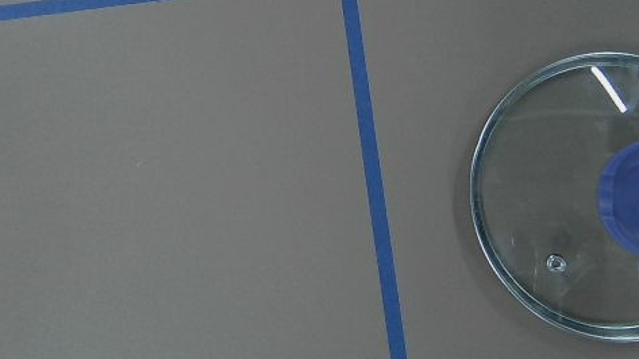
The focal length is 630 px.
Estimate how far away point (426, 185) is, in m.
0.401
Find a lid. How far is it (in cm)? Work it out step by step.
Position in the image: (601, 258)
Opposite edges: (597, 53), (597, 338)
Size in the image = 338 - 53 = 285 px
Actual size ~ 17.7 cm
Distance = focal length * actual size / size in the image = 630 * 17.7 / 285 = 39.1 cm
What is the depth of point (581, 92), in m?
0.401
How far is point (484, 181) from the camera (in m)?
0.397
